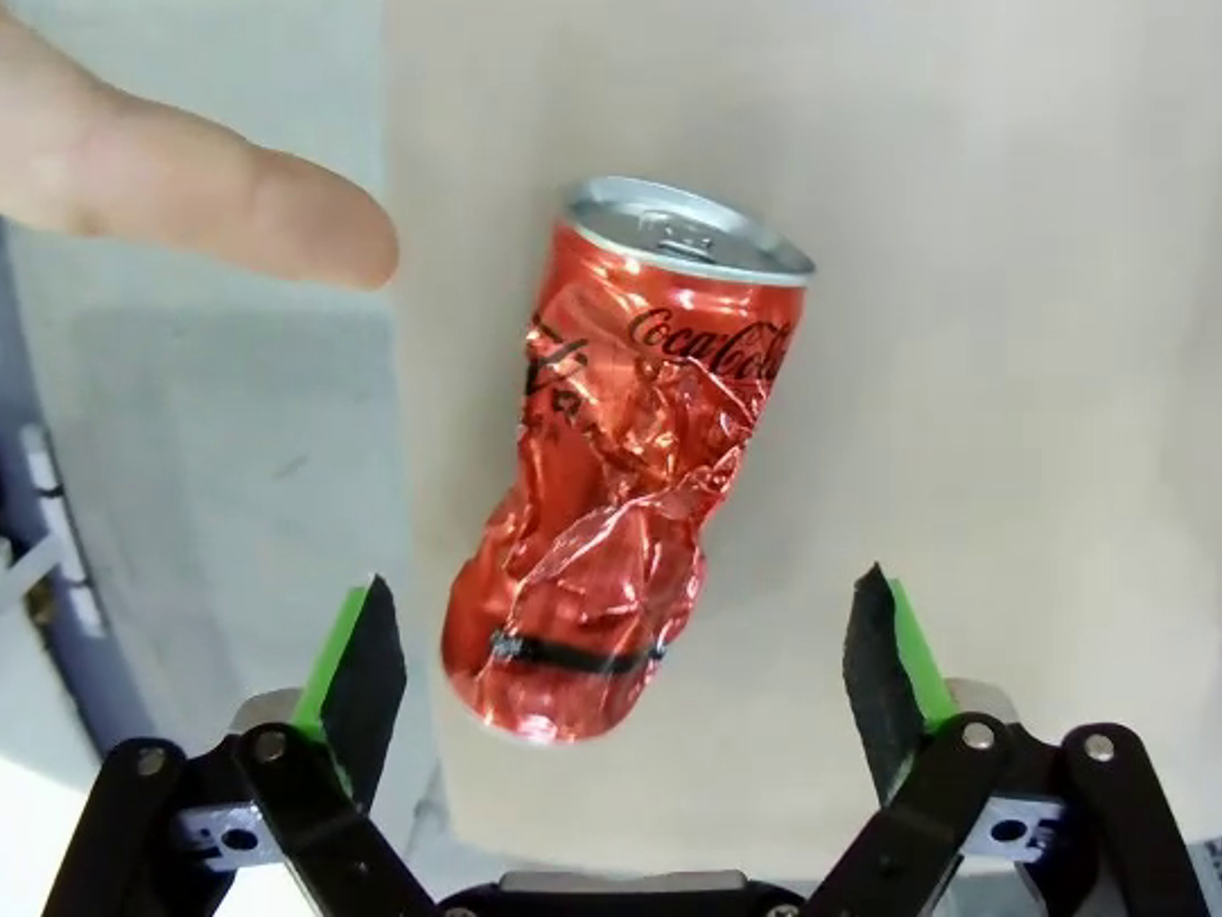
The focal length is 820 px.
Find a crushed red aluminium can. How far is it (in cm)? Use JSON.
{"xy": [669, 306], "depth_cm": 13.2}
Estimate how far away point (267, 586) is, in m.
1.341
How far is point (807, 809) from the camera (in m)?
0.246
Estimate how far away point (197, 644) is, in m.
1.441
